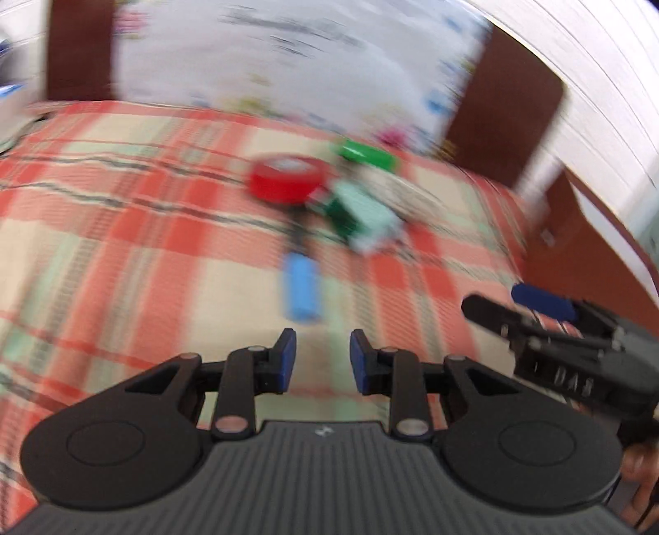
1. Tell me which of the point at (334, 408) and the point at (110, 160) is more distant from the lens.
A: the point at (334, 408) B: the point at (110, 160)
B
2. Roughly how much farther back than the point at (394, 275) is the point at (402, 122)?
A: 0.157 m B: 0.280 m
A
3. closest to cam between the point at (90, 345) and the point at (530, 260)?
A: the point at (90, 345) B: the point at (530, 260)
A
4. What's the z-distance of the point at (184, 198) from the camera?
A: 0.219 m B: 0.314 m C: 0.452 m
A
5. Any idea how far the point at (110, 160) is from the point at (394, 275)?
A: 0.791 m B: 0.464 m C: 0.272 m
C
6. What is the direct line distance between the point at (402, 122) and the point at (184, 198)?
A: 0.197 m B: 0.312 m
B
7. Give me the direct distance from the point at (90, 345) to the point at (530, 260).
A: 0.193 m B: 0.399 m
B
